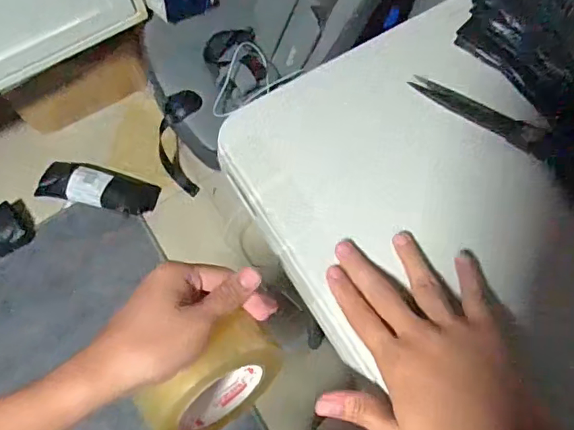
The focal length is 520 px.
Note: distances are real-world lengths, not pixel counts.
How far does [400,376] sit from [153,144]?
1.04 meters

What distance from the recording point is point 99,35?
114.9cm

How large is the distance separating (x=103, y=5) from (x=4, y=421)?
0.99 metres

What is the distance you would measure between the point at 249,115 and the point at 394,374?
0.828 ft

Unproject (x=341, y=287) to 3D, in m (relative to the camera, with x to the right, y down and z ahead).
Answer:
(0.041, 0.054, 0.385)

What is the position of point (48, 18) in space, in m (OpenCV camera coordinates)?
(-0.491, -0.404, 1.062)

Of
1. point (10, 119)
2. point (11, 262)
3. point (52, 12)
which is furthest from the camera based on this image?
point (10, 119)

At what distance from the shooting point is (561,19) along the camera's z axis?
437 mm

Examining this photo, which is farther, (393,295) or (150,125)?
(150,125)

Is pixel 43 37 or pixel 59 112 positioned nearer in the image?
pixel 43 37

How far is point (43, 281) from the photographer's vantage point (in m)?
1.21

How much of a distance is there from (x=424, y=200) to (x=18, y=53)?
986 millimetres

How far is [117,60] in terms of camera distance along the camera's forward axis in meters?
1.36

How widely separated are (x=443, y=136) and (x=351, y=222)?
110 millimetres

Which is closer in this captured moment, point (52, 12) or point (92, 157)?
point (52, 12)

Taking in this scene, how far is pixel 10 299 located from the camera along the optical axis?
120.0 centimetres

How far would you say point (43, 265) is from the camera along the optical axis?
1.23 m

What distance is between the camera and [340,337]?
0.39m

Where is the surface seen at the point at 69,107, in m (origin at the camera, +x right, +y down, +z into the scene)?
(-0.586, -0.291, 1.393)

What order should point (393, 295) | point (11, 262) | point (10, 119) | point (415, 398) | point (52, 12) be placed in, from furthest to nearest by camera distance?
point (10, 119) > point (11, 262) > point (52, 12) > point (393, 295) > point (415, 398)

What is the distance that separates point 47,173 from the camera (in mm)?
1325

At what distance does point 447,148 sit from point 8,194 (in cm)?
129.4

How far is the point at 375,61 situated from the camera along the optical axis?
0.47 meters
